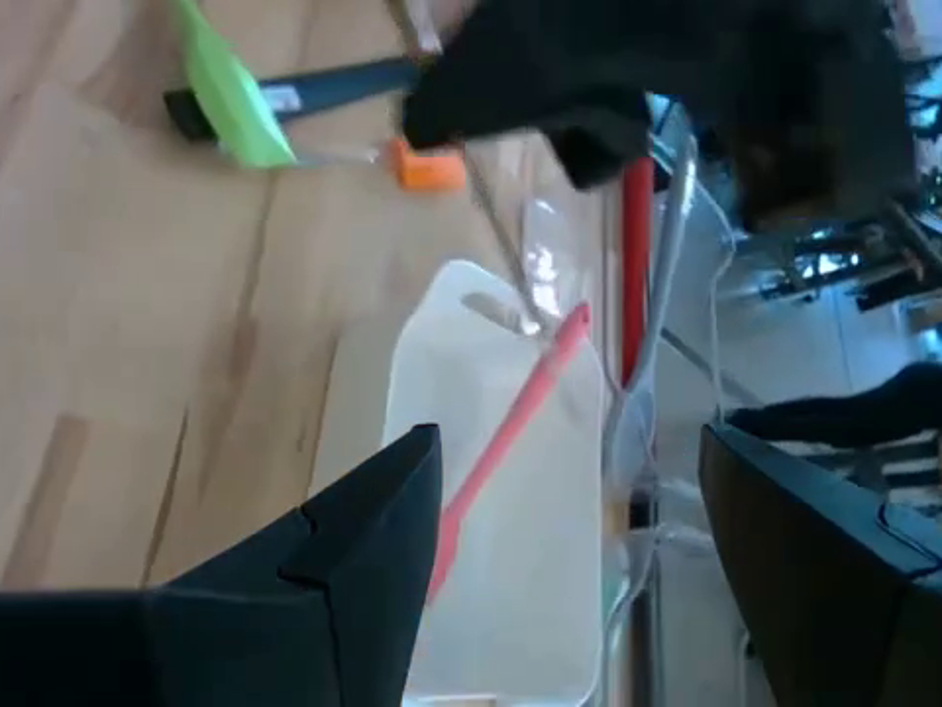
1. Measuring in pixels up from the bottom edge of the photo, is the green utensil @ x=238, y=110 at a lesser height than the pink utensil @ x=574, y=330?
no
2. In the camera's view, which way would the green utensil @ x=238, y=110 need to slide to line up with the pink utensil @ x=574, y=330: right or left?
right
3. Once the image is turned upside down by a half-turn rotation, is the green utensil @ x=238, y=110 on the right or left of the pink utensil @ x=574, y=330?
right
